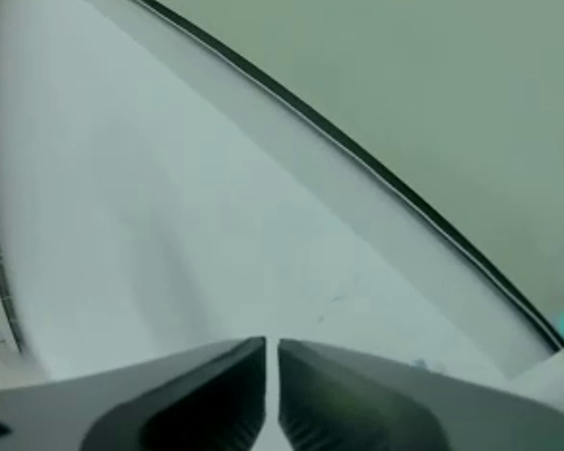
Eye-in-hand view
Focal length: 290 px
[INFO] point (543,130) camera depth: 11.5 in
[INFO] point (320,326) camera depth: 13.2 in
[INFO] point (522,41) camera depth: 10.6 in
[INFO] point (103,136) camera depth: 17.9 in
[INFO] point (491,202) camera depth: 14.0 in
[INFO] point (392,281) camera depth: 10.8 in
